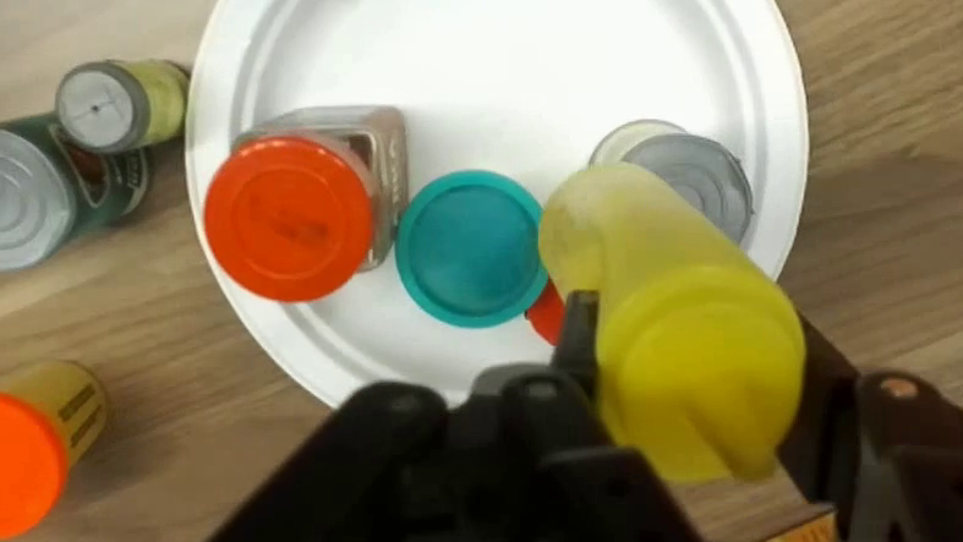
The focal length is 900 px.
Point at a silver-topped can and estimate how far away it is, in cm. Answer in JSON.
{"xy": [27, 191], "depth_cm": 27.0}
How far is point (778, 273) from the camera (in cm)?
32.6
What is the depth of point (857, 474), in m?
0.130
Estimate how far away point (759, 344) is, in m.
0.134
